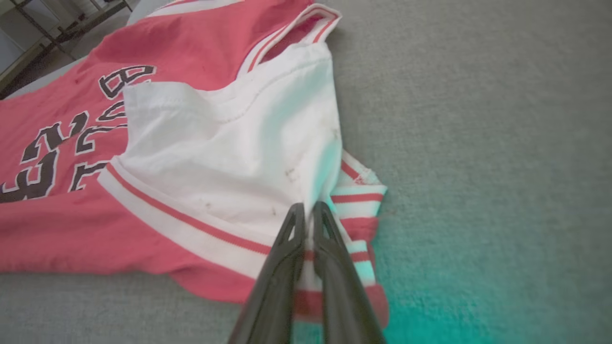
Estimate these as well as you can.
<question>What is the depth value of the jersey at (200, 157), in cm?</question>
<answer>About 11.6 centimetres</answer>
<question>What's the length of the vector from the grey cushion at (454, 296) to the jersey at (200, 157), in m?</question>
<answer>About 0.124 metres</answer>
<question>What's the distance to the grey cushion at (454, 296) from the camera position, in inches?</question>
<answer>About 3.3 inches</answer>
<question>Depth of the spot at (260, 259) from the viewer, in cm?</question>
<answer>About 9.5 centimetres</answer>
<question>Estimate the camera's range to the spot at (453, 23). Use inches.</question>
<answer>About 5.7 inches</answer>
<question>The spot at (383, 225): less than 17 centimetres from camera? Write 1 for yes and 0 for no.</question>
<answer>1</answer>
